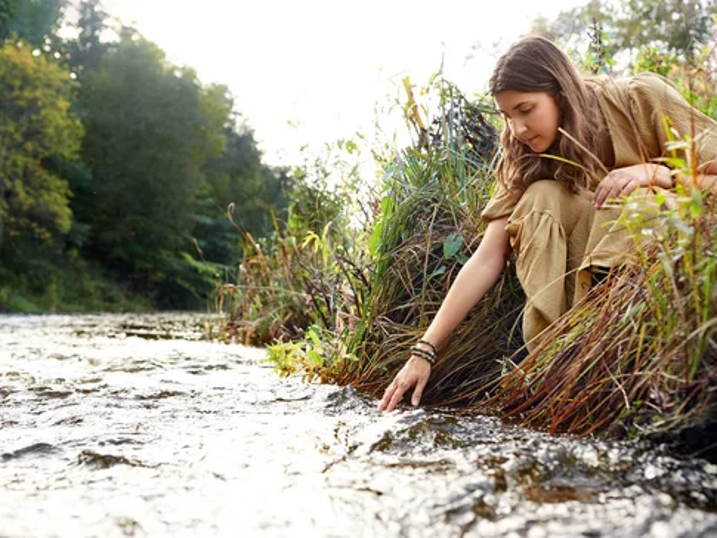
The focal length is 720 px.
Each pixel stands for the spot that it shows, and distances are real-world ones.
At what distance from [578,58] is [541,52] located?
1.80m

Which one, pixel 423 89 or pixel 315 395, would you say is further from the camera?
pixel 423 89

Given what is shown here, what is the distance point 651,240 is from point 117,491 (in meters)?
1.19

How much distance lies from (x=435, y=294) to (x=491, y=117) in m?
1.05

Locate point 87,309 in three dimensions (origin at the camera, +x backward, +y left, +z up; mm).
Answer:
(-20624, 7667, -1153)

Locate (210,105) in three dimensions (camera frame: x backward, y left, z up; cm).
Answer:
(-3038, 619, 685)

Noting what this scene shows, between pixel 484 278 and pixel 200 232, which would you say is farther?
pixel 200 232

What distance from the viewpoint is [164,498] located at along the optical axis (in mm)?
1337

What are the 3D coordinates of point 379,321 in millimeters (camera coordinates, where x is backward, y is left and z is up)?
(-2790, -81, -203)

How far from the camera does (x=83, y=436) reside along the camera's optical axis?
191 cm

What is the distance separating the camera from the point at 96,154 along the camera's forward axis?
26274 mm

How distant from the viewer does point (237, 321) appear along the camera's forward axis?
617cm

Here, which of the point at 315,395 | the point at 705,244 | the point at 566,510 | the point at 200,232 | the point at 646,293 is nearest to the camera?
the point at 566,510

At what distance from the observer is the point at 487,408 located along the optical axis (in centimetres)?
216

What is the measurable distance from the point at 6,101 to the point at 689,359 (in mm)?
21024

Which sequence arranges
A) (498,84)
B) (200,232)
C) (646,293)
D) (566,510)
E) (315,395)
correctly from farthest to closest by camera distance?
(200,232) → (315,395) → (498,84) → (646,293) → (566,510)

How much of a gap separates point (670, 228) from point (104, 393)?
7.04 ft

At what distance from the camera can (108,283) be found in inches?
958

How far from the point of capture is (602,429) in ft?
5.53

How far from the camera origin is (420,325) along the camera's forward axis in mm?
2699

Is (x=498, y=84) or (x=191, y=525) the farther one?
(x=498, y=84)

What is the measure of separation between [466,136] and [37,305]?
1798 cm

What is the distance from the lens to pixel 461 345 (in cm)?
251
